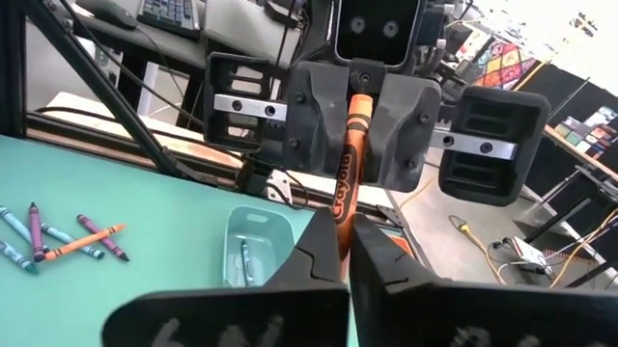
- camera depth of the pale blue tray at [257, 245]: 514mm
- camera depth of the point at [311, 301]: 37mm
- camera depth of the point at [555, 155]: 3925mm
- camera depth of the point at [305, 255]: 73mm
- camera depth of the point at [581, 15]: 3760mm
